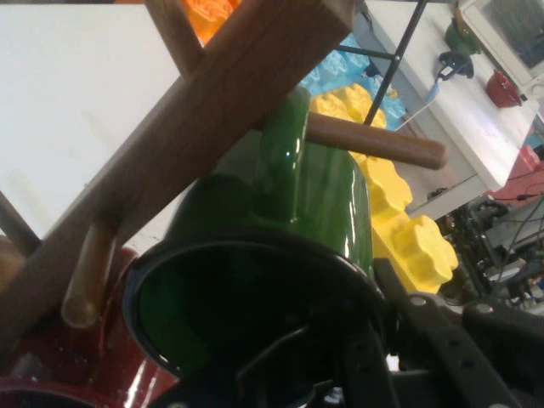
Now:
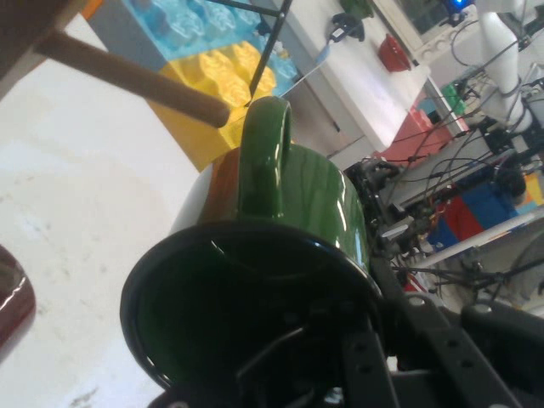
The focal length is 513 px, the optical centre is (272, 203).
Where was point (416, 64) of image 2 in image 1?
[525, 99]
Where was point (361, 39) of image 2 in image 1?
[470, 76]
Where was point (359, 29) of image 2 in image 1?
[467, 66]
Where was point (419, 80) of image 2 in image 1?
[528, 115]
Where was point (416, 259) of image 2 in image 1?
[526, 305]
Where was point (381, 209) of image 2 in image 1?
[488, 250]
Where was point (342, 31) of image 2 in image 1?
[450, 69]
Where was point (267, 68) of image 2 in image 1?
[379, 109]
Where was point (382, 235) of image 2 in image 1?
[489, 278]
